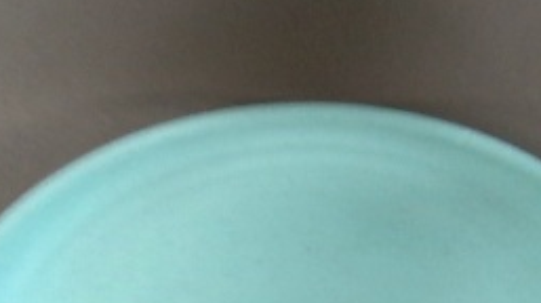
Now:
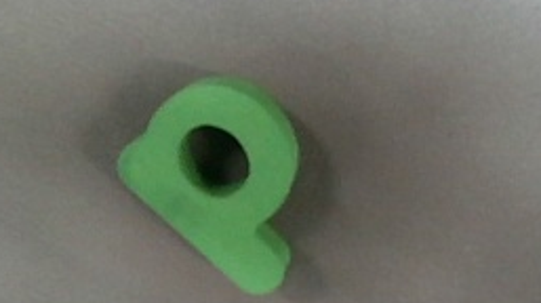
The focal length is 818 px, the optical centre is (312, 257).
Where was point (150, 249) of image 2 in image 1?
out of view
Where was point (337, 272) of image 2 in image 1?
out of view
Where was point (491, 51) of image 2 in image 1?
out of view
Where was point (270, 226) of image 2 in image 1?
out of view
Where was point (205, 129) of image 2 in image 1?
out of view
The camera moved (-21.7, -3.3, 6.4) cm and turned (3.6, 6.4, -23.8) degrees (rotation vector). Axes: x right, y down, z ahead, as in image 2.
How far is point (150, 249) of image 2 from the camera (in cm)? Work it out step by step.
Same point in image 1: out of view, so can't triangulate
Estimated depth ≈ 14.1 cm
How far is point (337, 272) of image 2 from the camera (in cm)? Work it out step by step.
Same point in image 1: out of view, so can't triangulate
Estimated depth ≈ 14.0 cm
